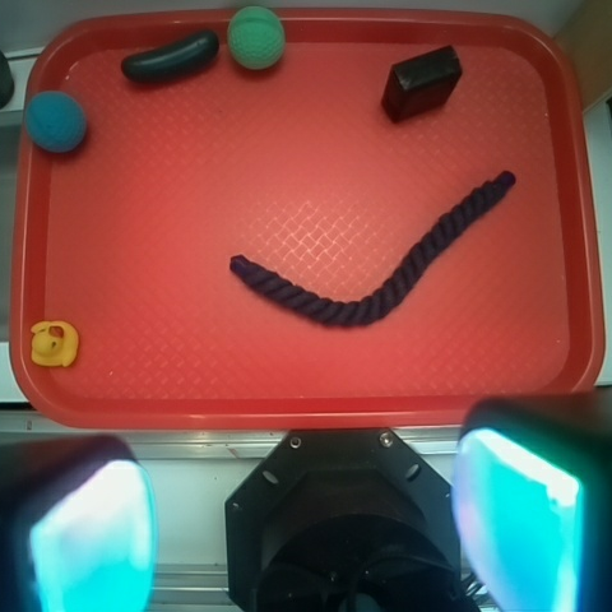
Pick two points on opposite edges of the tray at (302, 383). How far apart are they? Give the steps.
Real size: about 40.7 cm
Opposite edges: (15, 221), (592, 215)
Apparent size = sqrt((592 - 15)^2 + (221 - 215)^2) = 577 px
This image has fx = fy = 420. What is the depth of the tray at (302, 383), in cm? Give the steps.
Distance = focal length * real size / apparent size = 420 * 40.7 / 577 = 29.6 cm
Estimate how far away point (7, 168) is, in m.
0.30
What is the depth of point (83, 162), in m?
0.30
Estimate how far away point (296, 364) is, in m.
0.29
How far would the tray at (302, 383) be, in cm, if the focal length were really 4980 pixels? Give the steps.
Distance = focal length * real size / apparent size = 4980 * 40.7 / 577 = 351.3 cm
